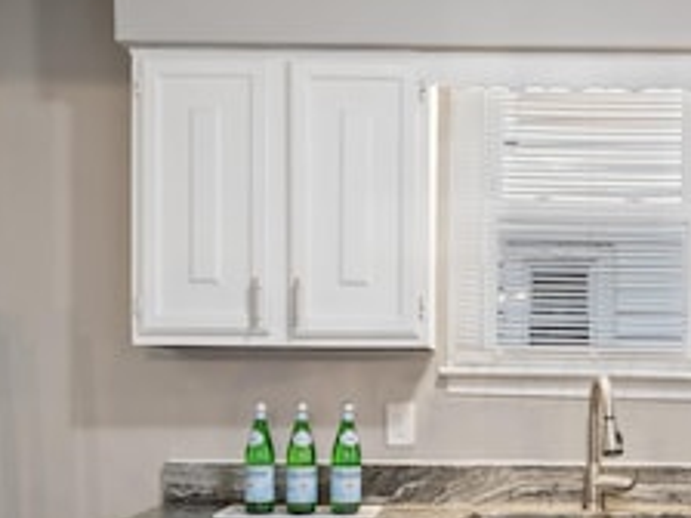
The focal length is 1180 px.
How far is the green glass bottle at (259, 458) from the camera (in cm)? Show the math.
Opposite edges: (259, 402), (259, 514)
Physical span ≈ 29.1 cm
Span in pixels = 514 − 402 = 112 px
Distance = focal length × physical span / span in pixels = 1180 × 29.1 / 112 = 306.6 cm
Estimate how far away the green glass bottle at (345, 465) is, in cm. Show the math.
Opposite edges: (347, 402), (345, 514)
Physical span ≈ 29.2 cm
Span in pixels = √((347 − 345)² + (514 − 402)²) = 112 px
Distance = focal length × physical span / span in pixels = 1180 × 29.2 / 112 = 307.6 cm
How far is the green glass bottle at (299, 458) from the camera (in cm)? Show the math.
Opposite edges: (301, 402), (301, 513)
Physical span ≈ 29.2 cm
Span in pixels = 513 − 402 = 111 px
Distance = focal length × physical span / span in pixels = 1180 × 29.2 / 111 = 310.4 cm
